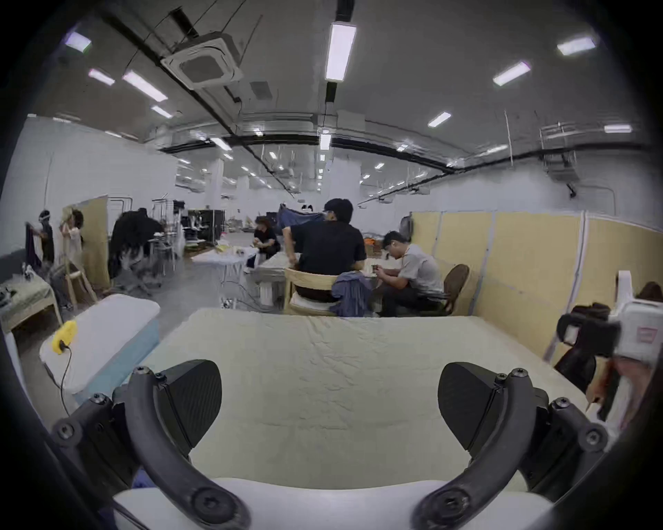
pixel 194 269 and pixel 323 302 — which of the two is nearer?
pixel 323 302

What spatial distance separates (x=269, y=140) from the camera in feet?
17.076

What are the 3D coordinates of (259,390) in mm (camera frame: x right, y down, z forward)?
(-244, 419, 551)

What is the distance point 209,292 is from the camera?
2457 millimetres

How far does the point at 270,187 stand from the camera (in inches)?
271.84

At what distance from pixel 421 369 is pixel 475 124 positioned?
772.7 centimetres

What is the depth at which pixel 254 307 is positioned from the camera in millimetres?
2141

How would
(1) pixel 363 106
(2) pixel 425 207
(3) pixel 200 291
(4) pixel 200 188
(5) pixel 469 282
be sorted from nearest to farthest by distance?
(5) pixel 469 282 → (3) pixel 200 291 → (2) pixel 425 207 → (1) pixel 363 106 → (4) pixel 200 188

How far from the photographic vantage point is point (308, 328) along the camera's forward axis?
98.9cm

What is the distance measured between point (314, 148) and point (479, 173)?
236.10 inches

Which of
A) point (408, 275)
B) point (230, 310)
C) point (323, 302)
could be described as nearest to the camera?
point (230, 310)

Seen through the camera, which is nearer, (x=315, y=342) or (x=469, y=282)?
(x=315, y=342)

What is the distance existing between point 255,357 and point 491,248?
2080mm

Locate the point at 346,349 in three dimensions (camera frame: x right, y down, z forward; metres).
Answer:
(0.067, 0.378, 0.837)

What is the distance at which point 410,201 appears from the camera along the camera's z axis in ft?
11.421

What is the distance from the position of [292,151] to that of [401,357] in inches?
293.04

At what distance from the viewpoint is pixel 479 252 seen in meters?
1.649

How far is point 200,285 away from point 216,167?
5385 mm

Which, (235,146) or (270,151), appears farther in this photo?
(270,151)

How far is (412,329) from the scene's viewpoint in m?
1.043

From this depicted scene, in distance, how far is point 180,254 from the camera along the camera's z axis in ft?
12.775

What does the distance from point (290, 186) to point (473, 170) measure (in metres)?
6.944

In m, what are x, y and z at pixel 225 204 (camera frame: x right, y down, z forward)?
(-4.102, -2.386, 6.672)
